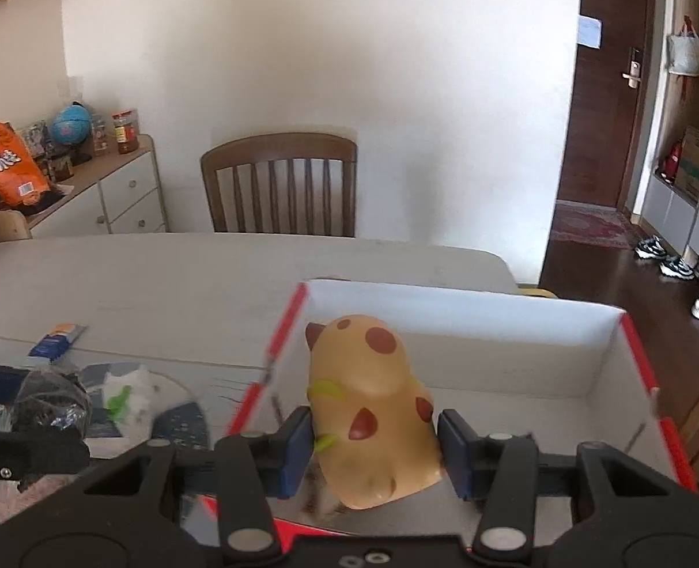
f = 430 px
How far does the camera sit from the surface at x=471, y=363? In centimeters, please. It's about 37 cm away.
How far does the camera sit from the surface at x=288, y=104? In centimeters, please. It's about 116 cm away.
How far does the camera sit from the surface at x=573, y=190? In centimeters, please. It's about 266 cm away.
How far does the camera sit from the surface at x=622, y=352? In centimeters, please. It's about 29 cm away.
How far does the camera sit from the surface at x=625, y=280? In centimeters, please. It's about 192 cm away.
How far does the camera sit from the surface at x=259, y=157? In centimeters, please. It's about 117 cm away.
